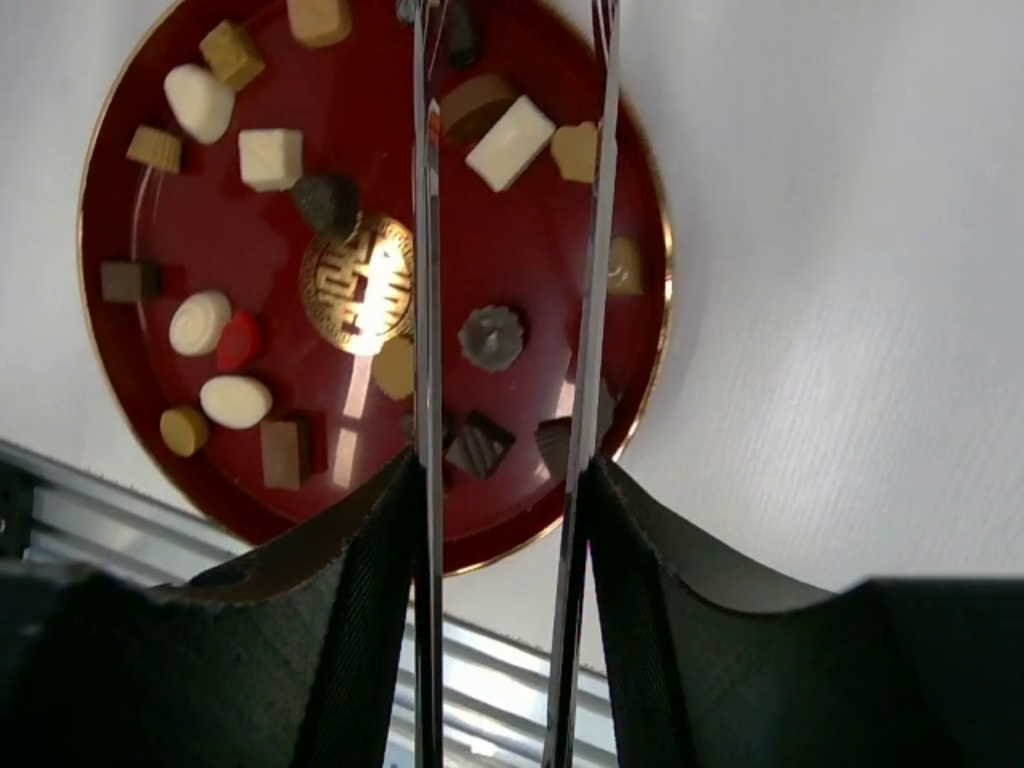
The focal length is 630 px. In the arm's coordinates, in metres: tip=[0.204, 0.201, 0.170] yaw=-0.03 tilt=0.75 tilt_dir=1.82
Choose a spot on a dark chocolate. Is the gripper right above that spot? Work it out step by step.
Dark chocolate: at (477, 452)
Going straight down, the gripper lands at: (588, 372)
Error right in the picture ≈ -0.050 m
Error up in the picture ≈ -0.039 m
Picture right, in the arm's axes = (cos(yaw), sin(yaw)) = (cos(-0.03), sin(-0.03)) = (1.000, -0.030)
Picture up, in the arm's axes = (-sin(yaw), cos(yaw)) = (0.030, 1.000)
Move = error right × picture right + error up × picture up = -0.050 × (1.000, -0.030) + (-0.039) × (0.030, 1.000) = (-0.051, -0.037) m
Target = tip + move = (0.204, 0.201) + (-0.051, -0.037) = (0.153, 0.164) m
Length of the move = √((-0.051)² + (-0.037)²) = 0.063 m
Lined up (within 0.02 m)? 0.063 ≥ 0.02, so no
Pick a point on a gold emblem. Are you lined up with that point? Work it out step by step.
Gold emblem: at (357, 280)
Going straight down, the gripper lands at: (588, 372)
Error right in the picture ≈ -0.116 m
Error up in the picture ≈ 0.042 m
Picture right, in the arm's axes = (cos(yaw), sin(yaw)) = (cos(-0.03), sin(-0.03)) = (1.000, -0.030)
Picture up, in the arm's axes = (-sin(yaw), cos(yaw)) = (0.030, 1.000)
Move = error right × picture right + error up × picture up = -0.116 × (1.000, -0.030) + 0.042 × (0.030, 1.000) = (-0.115, 0.045) m
Target = tip + move = (0.204, 0.201) + (-0.115, 0.045) = (0.089, 0.246) m
Length of the move = √((-0.115)² + 0.045²) = 0.123 m
Lined up (within 0.02 m)? 0.123 ≥ 0.02, so no
